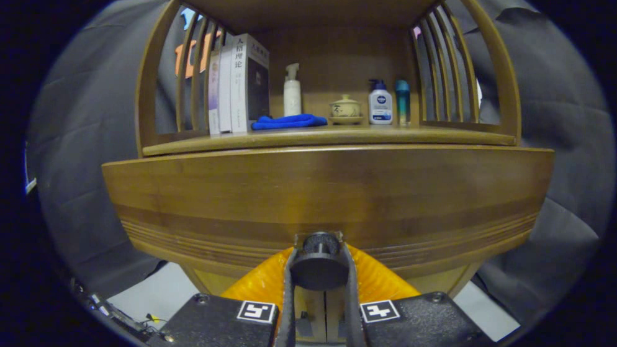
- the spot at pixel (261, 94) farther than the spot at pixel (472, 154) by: 12 inches.
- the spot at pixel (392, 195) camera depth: 5 inches.
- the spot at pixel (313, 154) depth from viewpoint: 5 inches.
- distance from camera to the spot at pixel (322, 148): 5 inches.
